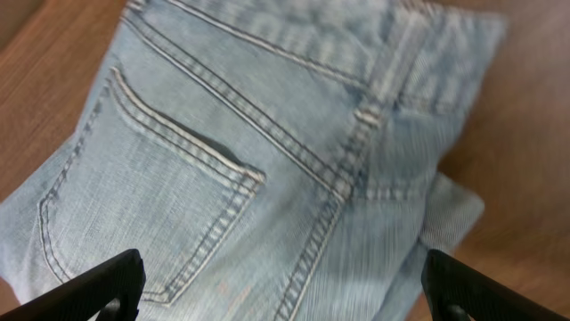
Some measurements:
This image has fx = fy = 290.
[request] Give me the side offset to the denim, measured from the fingertips.
[reply] The sideways correction needed to align the end effector with the denim is 0.7 inches to the left.
[request] Work out how far the denim is from the camera's viewpoint.
[reply] From the lens, the denim is about 6.9 inches away.
